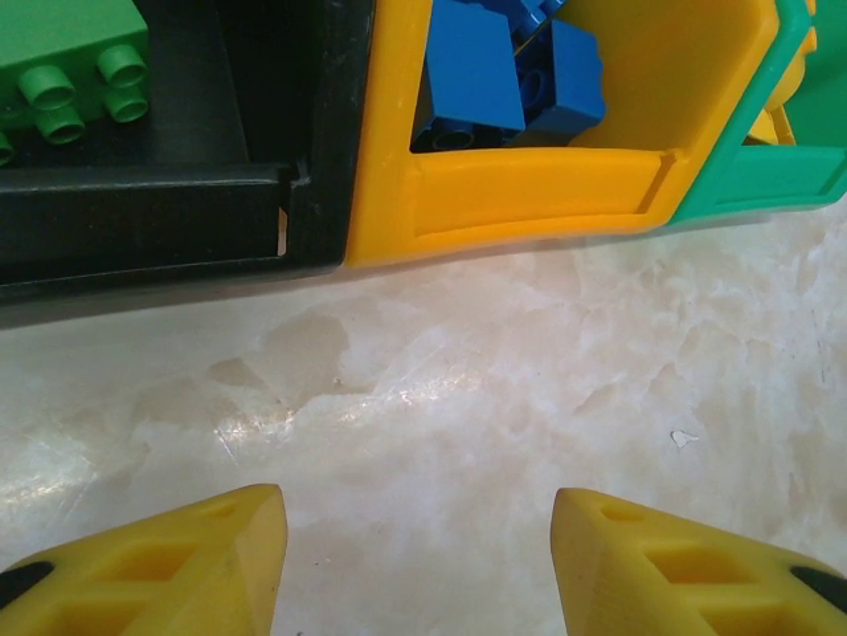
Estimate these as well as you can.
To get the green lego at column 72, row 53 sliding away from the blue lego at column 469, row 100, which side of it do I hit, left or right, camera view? right
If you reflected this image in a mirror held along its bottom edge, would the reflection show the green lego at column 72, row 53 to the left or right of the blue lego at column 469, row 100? left
